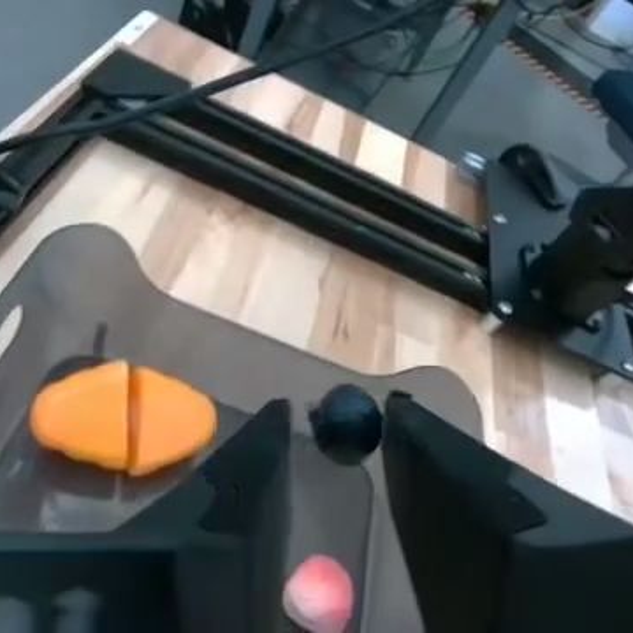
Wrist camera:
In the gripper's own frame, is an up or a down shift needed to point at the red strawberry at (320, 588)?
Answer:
You'd move down.
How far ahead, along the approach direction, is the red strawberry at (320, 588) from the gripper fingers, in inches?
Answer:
Close to 2.9 in.
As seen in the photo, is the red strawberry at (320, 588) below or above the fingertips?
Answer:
In the photo, the red strawberry at (320, 588) is below the fingertips.
